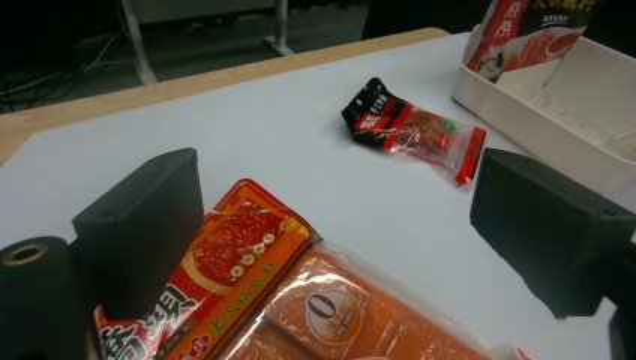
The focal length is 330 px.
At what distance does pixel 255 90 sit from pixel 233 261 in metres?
0.244

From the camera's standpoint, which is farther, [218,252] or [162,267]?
[218,252]

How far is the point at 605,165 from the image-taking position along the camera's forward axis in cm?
30.8

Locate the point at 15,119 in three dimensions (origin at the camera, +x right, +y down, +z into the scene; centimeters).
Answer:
(-31.4, -6.3, 33.7)

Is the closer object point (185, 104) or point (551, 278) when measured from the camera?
point (551, 278)

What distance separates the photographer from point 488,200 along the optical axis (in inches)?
3.48

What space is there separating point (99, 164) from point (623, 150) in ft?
1.651

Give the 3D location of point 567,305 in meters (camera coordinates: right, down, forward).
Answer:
(0.053, 0.027, 0.068)

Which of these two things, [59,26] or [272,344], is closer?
[272,344]

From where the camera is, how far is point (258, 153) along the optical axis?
12.82 inches

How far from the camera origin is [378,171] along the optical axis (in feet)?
1.073

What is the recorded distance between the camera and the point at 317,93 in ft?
1.366

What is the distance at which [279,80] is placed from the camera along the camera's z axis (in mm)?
429

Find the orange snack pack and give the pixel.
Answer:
[300, 308]

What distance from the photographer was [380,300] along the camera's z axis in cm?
21.8

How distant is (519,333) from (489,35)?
316 millimetres

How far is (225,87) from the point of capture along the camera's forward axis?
0.401 m

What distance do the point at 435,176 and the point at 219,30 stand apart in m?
2.077
